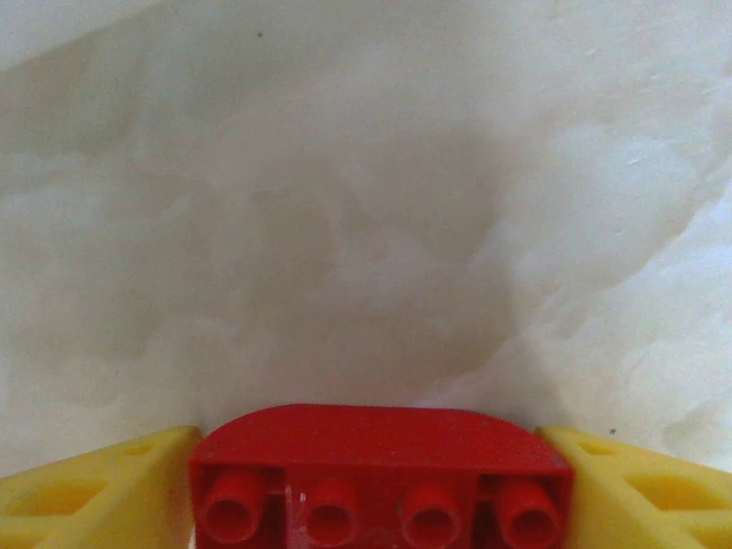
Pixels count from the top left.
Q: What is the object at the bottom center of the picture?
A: A red toy brick
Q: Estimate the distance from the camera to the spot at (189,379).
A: 9.0 cm.
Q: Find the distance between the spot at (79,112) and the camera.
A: 7.9 cm.
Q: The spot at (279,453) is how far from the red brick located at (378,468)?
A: 1.6 cm.
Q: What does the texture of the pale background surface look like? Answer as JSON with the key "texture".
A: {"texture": "wrinkled"}
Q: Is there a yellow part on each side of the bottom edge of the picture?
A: Yes, on both sides
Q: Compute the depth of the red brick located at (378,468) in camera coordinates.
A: 7.0 cm.
